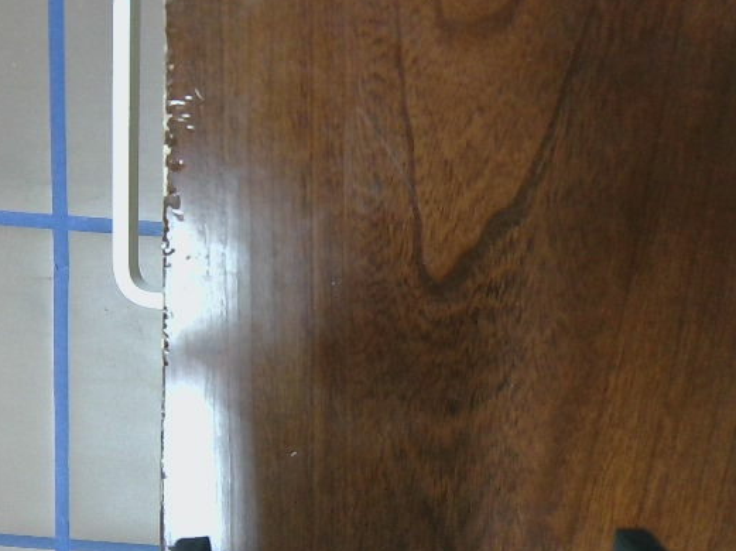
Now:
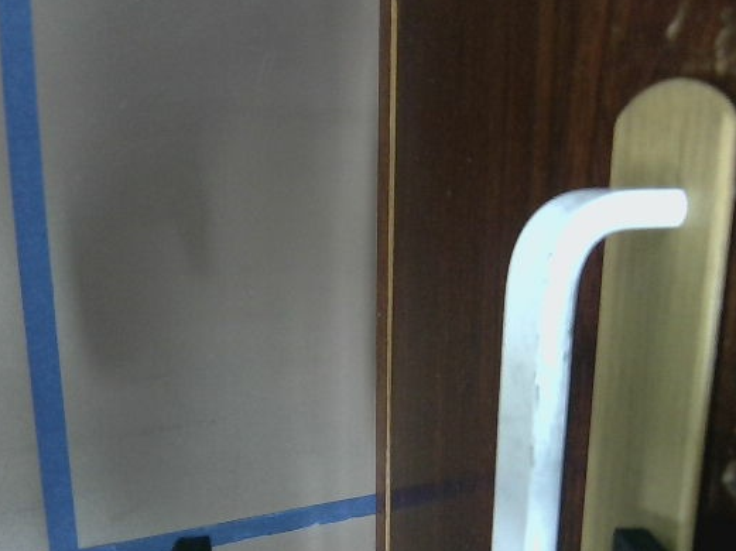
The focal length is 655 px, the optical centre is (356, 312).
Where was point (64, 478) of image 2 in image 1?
[62, 169]
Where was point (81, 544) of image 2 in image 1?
[68, 212]
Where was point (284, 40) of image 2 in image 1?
out of view
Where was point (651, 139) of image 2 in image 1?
out of view
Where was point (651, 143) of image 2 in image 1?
out of view
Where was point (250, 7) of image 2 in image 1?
out of view
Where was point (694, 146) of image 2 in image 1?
out of view
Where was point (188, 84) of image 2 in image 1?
out of view
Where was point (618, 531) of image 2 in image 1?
on the gripper
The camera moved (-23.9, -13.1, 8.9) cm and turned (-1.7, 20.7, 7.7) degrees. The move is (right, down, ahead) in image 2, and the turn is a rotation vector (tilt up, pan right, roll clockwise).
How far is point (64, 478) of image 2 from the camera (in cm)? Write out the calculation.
Same point in image 1: (62, 169)
Lens distortion: small
Without the rotation = (62, 169) rotated by (1.7, -20.7, -7.7) degrees = (-326, 175)
Parallax in x = -326 − 64 = -390 px
Pixels from centre = -326 − 356 = -682 px
Depth = (focal length × move right − pixels from centre × move ahead) / parallax = (655 × (-23.9) − (-682) × 8.9) / (-390) = (-15654.5 − (-6069.8)) / (-390) = -9584.7 / (-390) = 24.6 cm
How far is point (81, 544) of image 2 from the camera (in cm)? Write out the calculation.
Same point in image 1: (68, 212)
Lens distortion: small
Without the rotation = (68, 212) rotated by (1.7, -20.7, -7.7) degrees = (-306, 230)
Parallax in x = -306 − 81 = -387 px
Pixels from centre = -306 − 356 = -662 px
Depth = (focal length × move right − pixels from centre × move ahead) / parallax = (655 × (-23.9) − (-662) × 8.9) / (-387) = (-15654.5 − (-5891.8)) / (-387) = -9762.7 / (-387) = 25.2 cm
